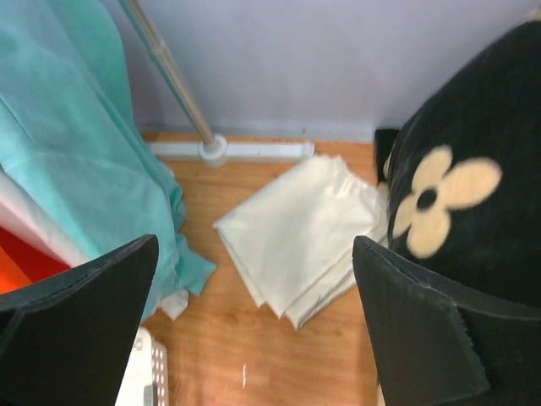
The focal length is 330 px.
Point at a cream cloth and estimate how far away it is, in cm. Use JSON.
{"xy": [288, 237], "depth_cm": 50.7}
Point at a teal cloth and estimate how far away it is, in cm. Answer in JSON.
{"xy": [73, 150], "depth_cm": 23.5}
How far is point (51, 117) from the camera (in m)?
0.221
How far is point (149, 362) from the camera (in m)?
0.372
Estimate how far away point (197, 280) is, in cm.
49.3
